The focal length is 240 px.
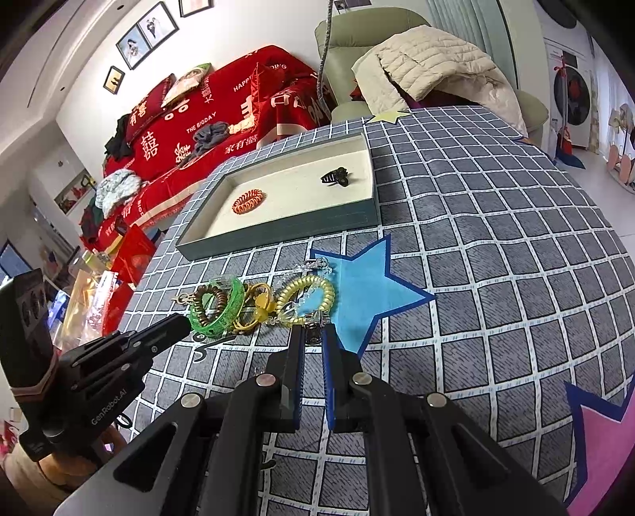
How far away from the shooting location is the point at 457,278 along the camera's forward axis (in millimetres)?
182

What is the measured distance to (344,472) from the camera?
0.121m

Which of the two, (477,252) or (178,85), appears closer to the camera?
(477,252)

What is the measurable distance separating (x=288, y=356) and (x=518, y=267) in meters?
0.210

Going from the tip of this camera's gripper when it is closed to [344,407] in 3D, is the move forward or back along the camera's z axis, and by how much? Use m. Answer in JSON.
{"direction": "back", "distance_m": 0.064}

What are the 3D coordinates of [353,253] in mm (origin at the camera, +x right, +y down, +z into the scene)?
(42, -18, 242)

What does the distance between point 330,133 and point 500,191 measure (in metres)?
0.394

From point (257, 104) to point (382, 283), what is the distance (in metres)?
1.278

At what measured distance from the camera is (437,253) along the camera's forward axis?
0.205m

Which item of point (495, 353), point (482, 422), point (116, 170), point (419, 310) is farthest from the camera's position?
point (116, 170)

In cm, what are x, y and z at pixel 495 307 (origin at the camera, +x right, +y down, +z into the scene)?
(14.6, 2.8, 15.1)

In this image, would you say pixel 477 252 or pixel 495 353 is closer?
pixel 495 353

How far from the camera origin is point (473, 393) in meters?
0.122

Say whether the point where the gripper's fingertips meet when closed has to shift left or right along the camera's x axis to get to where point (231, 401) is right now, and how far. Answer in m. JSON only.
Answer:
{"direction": "left", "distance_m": 0.024}

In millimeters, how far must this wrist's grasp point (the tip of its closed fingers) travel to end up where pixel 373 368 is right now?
66

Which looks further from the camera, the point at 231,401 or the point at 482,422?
the point at 482,422

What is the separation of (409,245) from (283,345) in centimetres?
15.0

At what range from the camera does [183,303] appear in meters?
0.289

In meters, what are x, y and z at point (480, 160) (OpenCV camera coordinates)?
(0.246, -0.161, 0.264)

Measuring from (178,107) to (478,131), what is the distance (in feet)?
6.767

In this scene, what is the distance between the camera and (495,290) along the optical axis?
0.520ft

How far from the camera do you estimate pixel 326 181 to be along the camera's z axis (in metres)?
0.332

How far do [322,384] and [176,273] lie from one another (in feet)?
0.968

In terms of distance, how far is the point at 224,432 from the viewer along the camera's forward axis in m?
0.049

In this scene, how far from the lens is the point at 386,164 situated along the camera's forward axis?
0.329 metres

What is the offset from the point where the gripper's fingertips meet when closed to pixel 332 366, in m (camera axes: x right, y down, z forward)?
(0.007, -0.002, -0.047)

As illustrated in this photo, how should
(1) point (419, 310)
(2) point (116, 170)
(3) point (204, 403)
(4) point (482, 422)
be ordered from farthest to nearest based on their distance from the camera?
(2) point (116, 170), (1) point (419, 310), (4) point (482, 422), (3) point (204, 403)
